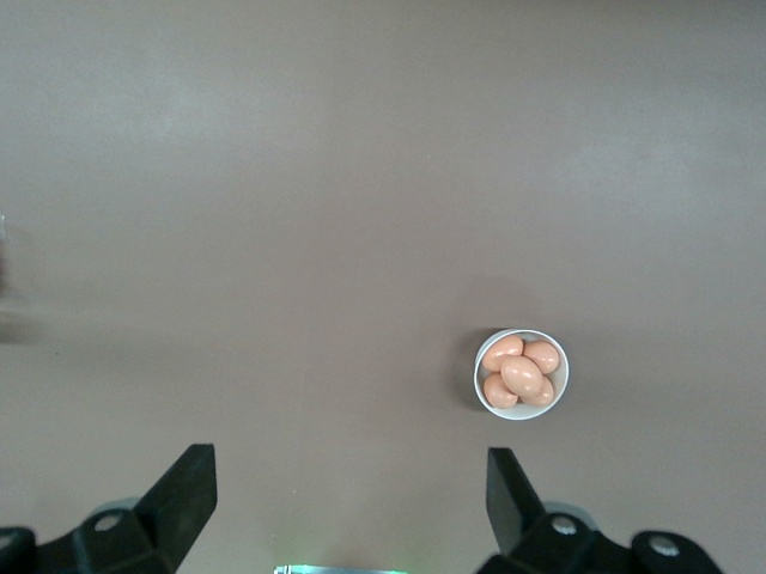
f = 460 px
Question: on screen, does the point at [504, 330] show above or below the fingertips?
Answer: above

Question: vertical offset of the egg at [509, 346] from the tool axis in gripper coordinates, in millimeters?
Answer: 59 mm down

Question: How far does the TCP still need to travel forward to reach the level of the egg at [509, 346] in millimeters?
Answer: 408 mm

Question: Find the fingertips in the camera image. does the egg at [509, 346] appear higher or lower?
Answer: higher

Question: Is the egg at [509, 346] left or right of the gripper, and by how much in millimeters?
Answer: 168 mm right

